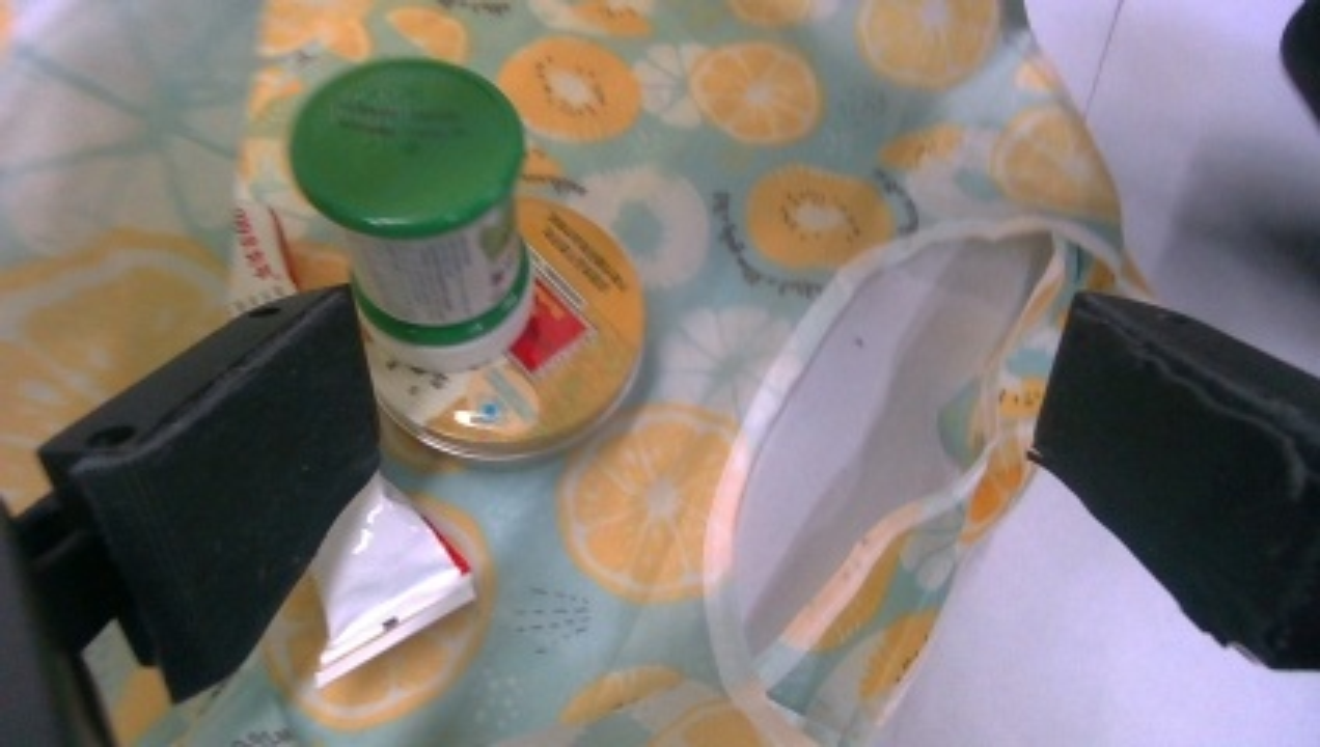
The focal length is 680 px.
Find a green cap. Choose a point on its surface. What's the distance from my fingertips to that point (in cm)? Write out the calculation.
Where the fingertips would meet: at (689, 344), depth ≈ 10.8 cm
Green cap: at (406, 144), depth ≈ 11.8 cm
Ahead = object depth − fingertip depth = 11.8 − 10.8 = 1.0 cm
Right of the fingertips ≈ -4.9 cm
Down from the fingertips ≈ -3.6 cm
Straight-line distance = √(ahead² + right² + down²) = √(1.0² + (-4.9)² + (-3.6)²) = 6.2 cm
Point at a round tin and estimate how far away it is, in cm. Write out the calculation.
Position in the image: (505, 412)
Opposite edges: (421, 439), (621, 252)
Size in the image = √((621 − 421)² + (439 − 252)²) = 274 px
Physical size ≈ 6.7 cm
Distance = focal length × physical size ÷ size in the image = 680 × 6.7 ÷ 274 = 16.6 cm
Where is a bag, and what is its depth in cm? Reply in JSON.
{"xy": [826, 157], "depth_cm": 23.1}
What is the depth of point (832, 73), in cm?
24.6
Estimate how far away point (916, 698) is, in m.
0.161
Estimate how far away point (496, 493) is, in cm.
16.8
